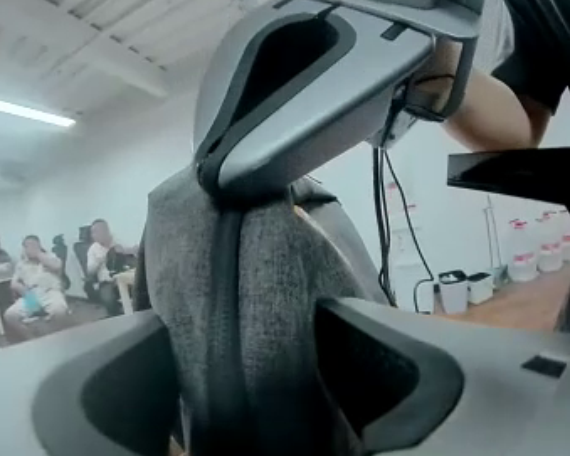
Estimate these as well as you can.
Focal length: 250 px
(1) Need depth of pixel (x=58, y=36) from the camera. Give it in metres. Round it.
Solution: 1.1
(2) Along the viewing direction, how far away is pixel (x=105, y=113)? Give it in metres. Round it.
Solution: 2.6
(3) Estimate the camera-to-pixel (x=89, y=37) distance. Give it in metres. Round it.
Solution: 1.3
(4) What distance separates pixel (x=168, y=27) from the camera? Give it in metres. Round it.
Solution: 1.7
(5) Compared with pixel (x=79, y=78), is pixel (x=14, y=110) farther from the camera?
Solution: nope
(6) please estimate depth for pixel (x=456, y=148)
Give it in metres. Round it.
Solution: 2.1
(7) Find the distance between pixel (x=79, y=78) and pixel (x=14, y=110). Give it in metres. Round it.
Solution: 0.9
